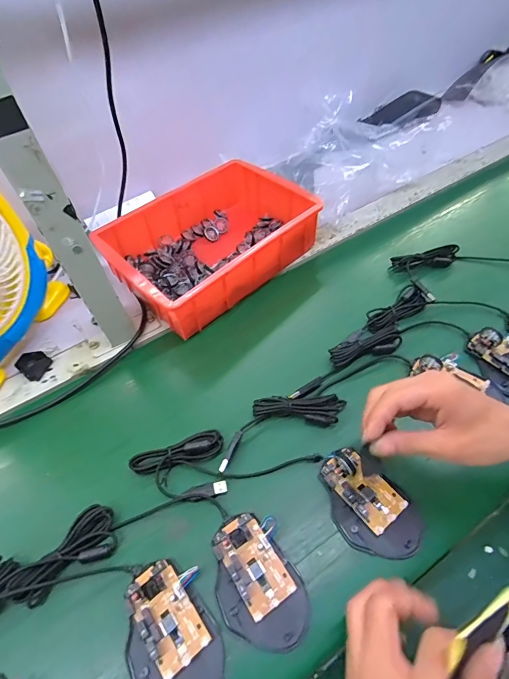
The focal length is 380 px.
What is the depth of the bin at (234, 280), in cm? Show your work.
Opposite edges: (132, 292), (289, 180)
True size ≈ 29.9 cm
Size in the image = √((289 - 132)² + (292 - 180)²) = 193 px
Depth = focal length × true size / size in the image = 380 × 29.9 / 193 = 58.9 cm
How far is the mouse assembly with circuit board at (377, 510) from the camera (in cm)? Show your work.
Opposite edges: (324, 459), (410, 557)
True size ≈ 12.6 cm
Size in the image = √((410 - 324)² + (557 - 459)²) = 130 px
Depth = focal length × true size / size in the image = 380 × 12.6 / 130 = 36.8 cm
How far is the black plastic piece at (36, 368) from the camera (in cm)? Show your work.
Opposite edges: (21, 355), (44, 375)
True size ≈ 4.1 cm
Size in the image = √((44 - 21)² + (375 - 355)²) = 30 px
Depth = focal length × true size / size in the image = 380 × 4.1 / 30 = 51.9 cm
